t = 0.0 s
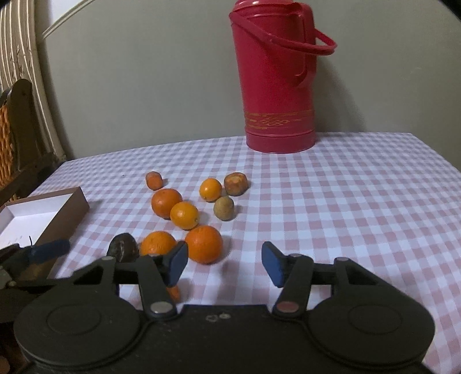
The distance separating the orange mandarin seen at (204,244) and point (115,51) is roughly 0.601m.
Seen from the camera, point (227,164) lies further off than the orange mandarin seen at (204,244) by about 0.192m.
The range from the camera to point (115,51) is 0.452m.
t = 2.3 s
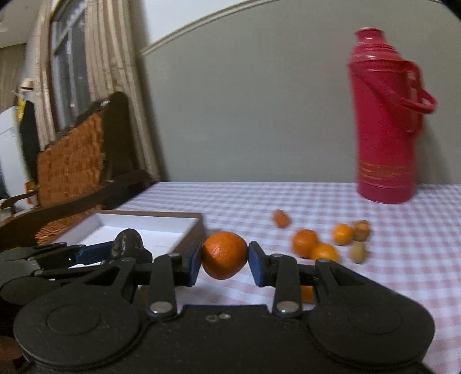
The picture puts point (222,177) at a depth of 0.720m.
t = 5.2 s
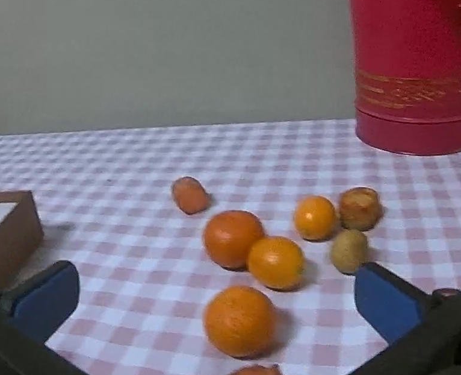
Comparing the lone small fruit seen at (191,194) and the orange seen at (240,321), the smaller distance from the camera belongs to the orange.
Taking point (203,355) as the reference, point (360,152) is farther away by 0.219m.
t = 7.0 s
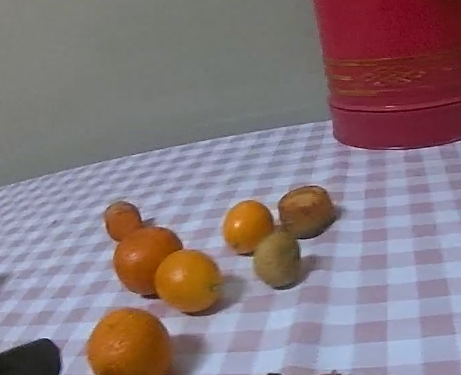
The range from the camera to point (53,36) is 0.619m.
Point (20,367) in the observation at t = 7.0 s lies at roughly 0.149m from the camera.
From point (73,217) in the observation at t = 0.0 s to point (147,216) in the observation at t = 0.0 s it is 0.138m.
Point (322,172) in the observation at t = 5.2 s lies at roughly 0.422m from the camera.
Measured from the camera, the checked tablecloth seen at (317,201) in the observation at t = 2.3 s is 0.427m away.
